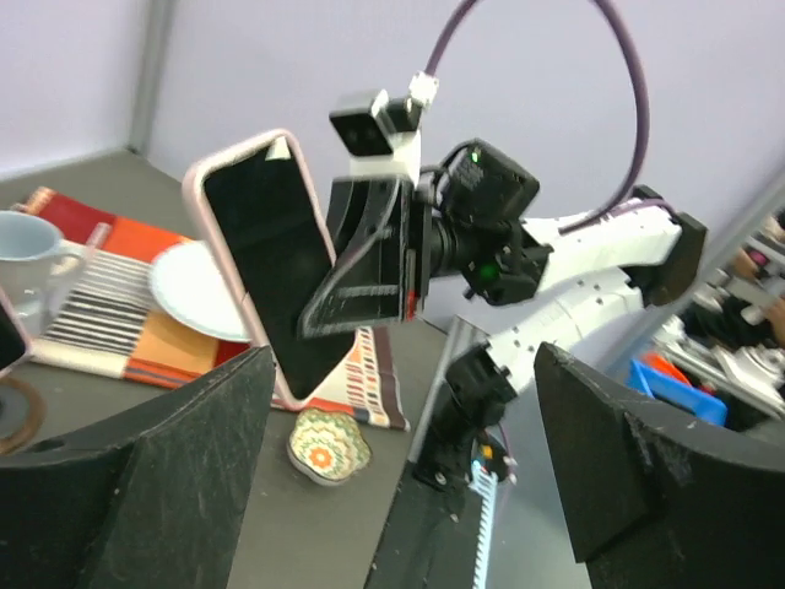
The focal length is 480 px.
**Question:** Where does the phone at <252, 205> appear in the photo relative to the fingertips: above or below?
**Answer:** above

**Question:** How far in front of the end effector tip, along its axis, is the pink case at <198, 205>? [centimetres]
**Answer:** 9.4

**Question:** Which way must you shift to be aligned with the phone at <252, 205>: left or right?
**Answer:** left

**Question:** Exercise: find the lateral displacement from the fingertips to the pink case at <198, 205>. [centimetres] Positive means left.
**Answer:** +9.6

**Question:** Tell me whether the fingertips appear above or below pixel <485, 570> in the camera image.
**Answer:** above

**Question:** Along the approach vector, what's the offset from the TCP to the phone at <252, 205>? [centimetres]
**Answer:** 11.3

